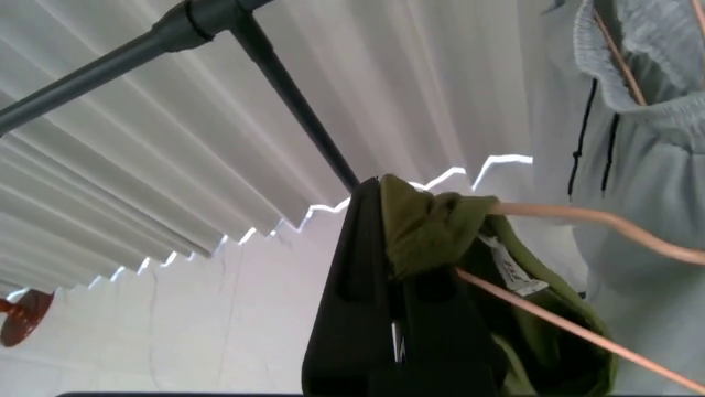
depth to point (119, 361): 5.5ft
front-most of point (147, 204), point (378, 127): point (378, 127)
point (154, 138) camera depth: 4.0ft
Distance (point (119, 361), point (19, 36)): 4.7ft
